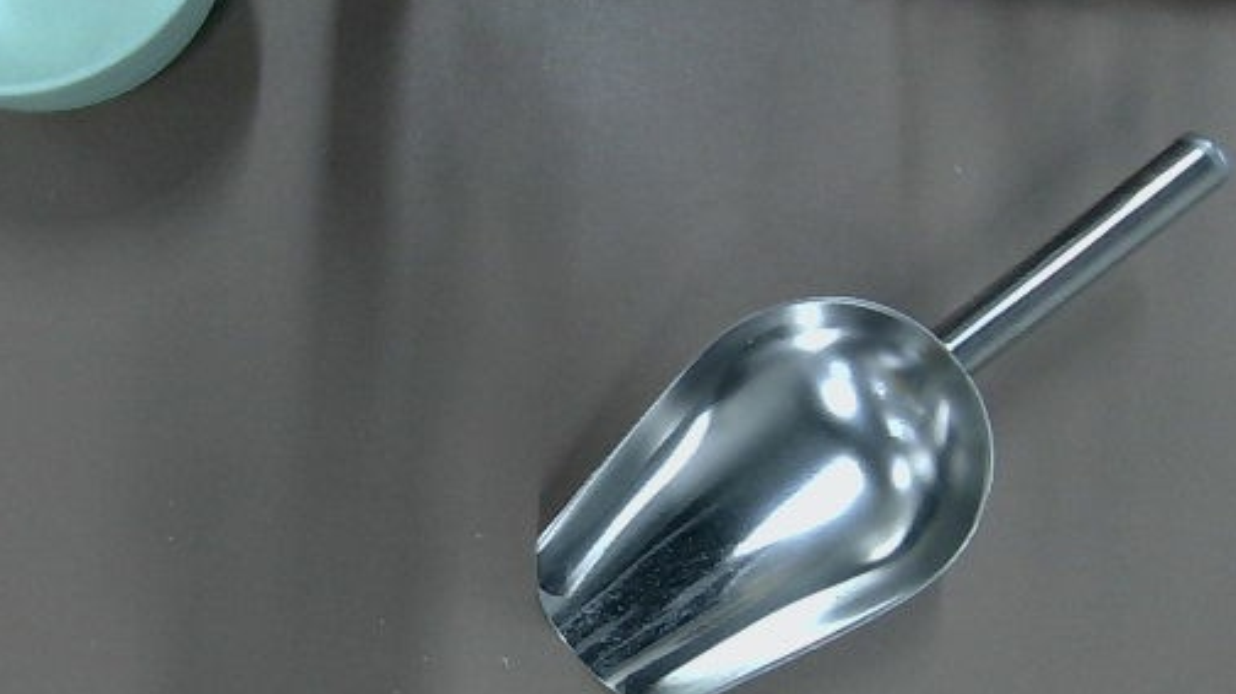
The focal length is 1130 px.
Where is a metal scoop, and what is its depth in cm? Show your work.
Position in the image: (805, 479)
Edge pixels: (841, 297), (964, 542)
Size in pixels = √((964 − 841)² + (542 − 297)²) = 274 px
Actual size ≈ 8.3 cm
Depth = focal length × actual size / size in pixels = 1130 × 8.3 / 274 = 34.2 cm
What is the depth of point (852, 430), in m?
0.357
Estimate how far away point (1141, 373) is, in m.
0.379
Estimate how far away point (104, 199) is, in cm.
39.6
